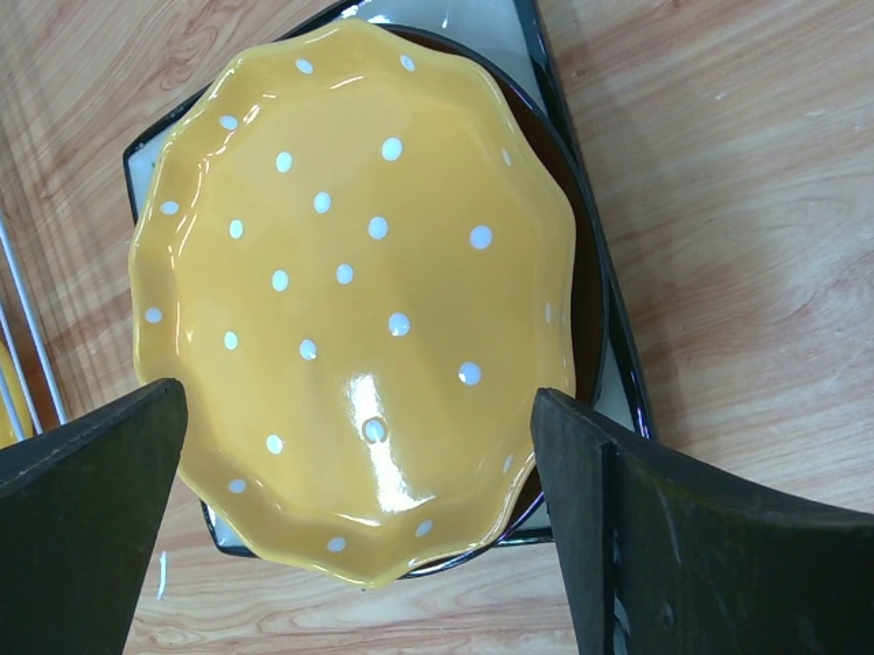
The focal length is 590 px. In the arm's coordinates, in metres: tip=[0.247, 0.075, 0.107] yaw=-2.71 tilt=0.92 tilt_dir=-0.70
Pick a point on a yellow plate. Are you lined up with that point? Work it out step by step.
Yellow plate: pixel (350, 265)
Where the gripper would land if lowered vertically: (443, 366)
Gap right in the picture: about -0.038 m
Gap up in the picture: about 0.035 m
Picture right, in the arm's axes = (cos(yaw), sin(yaw)) = (cos(-2.71), sin(-2.71)) = (-0.908, -0.418)
Picture up, in the arm's axes = (-sin(yaw), cos(yaw)) = (0.418, -0.908)
Move = gap right * picture right + gap up * picture up = -0.038 * (-0.908, -0.418) + 0.035 * (0.418, -0.908) = (0.049, -0.016) m
Target = tip + move = (0.247, 0.075) + (0.049, -0.016) = (0.296, 0.059) m
Distance to move = sqrt(0.049^2 + (-0.016)^2) = 0.052 m
Lined up (within 0.02 m)? 0.052 >= 0.02, so no
